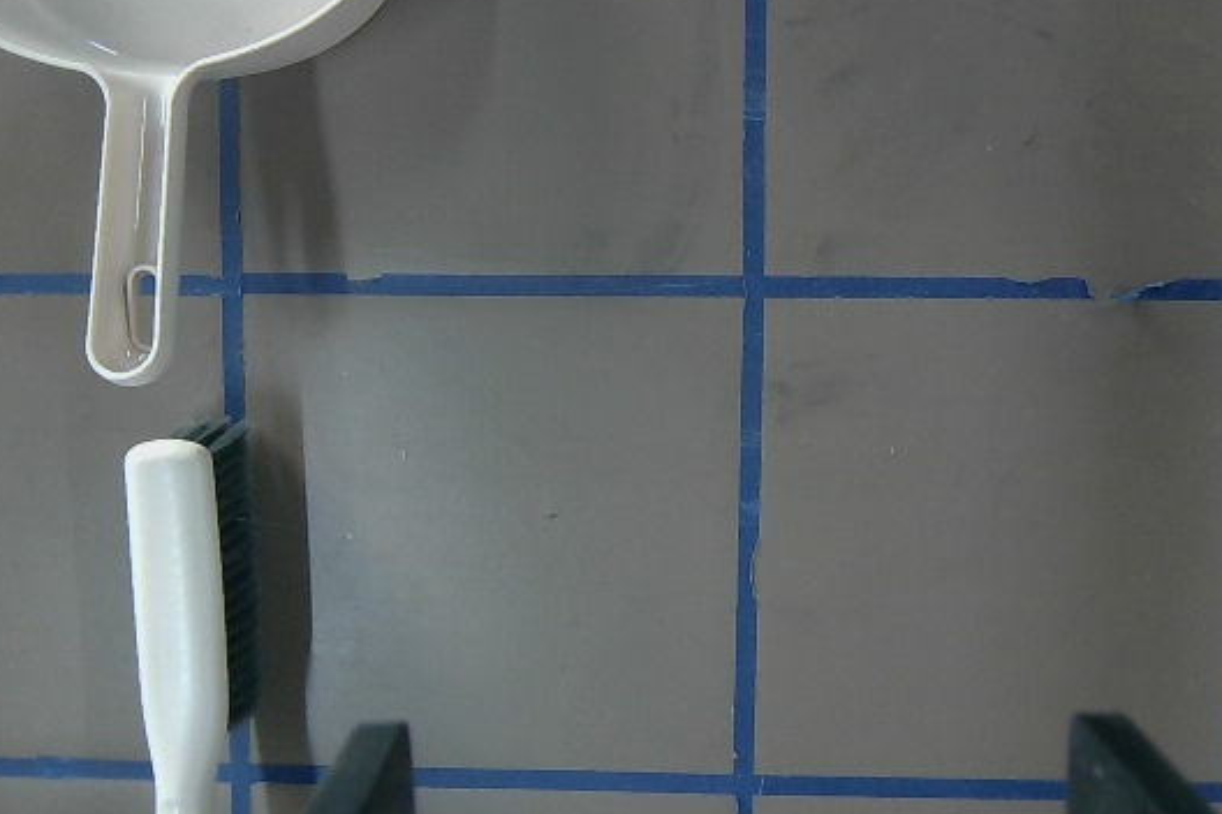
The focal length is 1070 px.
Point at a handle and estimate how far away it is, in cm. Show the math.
Location: (137, 220)
Edge pixels: (95, 228), (179, 234)
Apparent span = √((179 − 95)² + (234 − 228)²) = 84 px
True span ≈ 3.5 cm
Depth = focal length × true span ÷ apparent span = 1070 × 3.5 ÷ 84 = 44.6 cm
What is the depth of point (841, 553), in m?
0.503
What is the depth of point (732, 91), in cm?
48.7
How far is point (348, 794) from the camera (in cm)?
12.4
